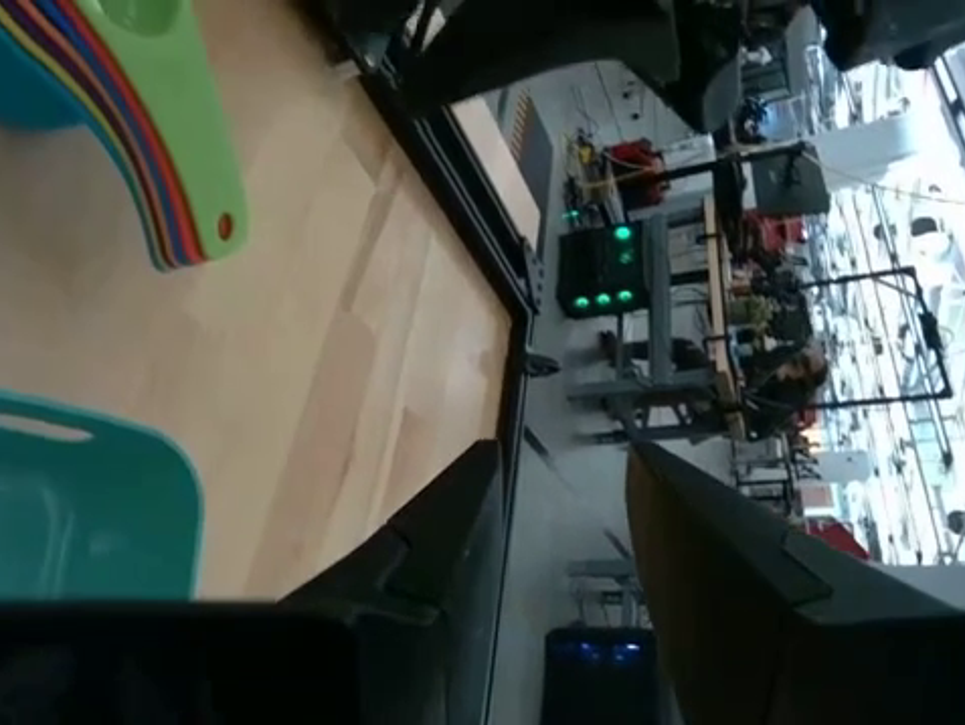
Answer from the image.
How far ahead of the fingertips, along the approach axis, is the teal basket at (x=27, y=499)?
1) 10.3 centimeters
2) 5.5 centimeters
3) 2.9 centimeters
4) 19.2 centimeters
1
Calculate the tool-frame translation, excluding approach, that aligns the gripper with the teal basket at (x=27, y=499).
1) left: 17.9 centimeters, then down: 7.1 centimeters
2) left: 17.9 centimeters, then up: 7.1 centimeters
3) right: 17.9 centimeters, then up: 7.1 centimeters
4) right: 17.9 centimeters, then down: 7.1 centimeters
1
